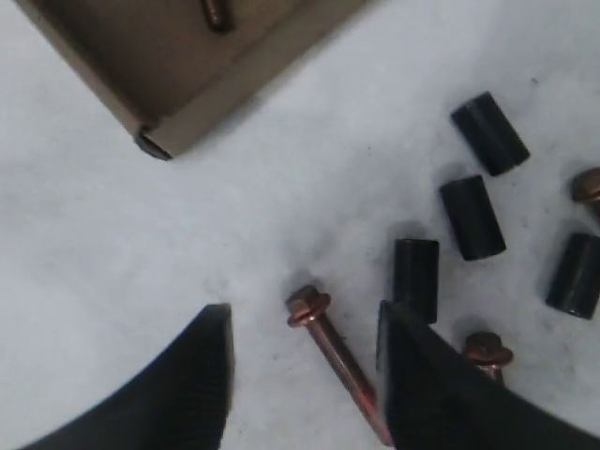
Along the viewing direction, how far away is the cardboard box located at (x=234, y=84)? Tell me briefly.
Estimated at 18.8 centimeters.

delta depth the spot at pixel (x=299, y=359) vs the spot at pixel (x=181, y=382)? Answer in a sentence.
The spot at pixel (x=299, y=359) is farther by 12.2 centimeters.

From this vantage point, how far off is the spot at pixel (x=496, y=397)? Answer in a sentence.
It's roughly 7.4 centimeters from the lens.

From where this photo was taken, how far away is the spot at pixel (x=271, y=249)? Answer in a sentence.
Its depth is about 20.3 centimeters.

